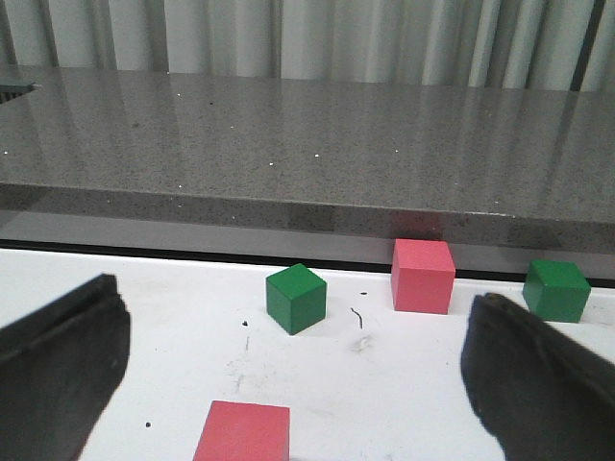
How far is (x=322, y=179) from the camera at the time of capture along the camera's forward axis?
2.058 ft

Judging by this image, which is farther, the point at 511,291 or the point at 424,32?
the point at 424,32

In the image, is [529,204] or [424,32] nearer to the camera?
[529,204]

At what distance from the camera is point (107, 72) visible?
1146 millimetres

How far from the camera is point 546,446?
0.076 meters

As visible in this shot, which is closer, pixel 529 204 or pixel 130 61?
pixel 529 204

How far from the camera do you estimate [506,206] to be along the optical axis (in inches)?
22.33

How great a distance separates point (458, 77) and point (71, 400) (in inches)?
45.96

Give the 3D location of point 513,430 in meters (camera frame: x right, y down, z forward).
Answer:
(0.037, 0.040, 0.085)

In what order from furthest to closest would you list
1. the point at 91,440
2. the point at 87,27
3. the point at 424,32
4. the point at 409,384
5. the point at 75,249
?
the point at 87,27 > the point at 424,32 > the point at 75,249 > the point at 409,384 > the point at 91,440

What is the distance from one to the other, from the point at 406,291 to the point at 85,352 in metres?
0.471

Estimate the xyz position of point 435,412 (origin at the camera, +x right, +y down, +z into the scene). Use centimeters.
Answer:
(11.3, 18.0, 42.1)

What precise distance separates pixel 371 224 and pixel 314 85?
23.01 inches

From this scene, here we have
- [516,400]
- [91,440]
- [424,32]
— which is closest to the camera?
[516,400]

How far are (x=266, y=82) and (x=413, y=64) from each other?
347 millimetres

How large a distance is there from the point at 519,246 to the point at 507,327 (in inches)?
20.76

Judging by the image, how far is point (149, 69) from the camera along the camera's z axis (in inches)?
46.52

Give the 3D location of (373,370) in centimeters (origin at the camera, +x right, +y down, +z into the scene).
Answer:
(6.4, 15.8, 46.3)

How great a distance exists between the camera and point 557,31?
41.05 inches

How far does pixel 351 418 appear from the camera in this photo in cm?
41.5

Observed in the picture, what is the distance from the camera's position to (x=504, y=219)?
55.0 centimetres

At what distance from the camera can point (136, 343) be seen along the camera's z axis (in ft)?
1.602

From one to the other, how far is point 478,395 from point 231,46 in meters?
1.138
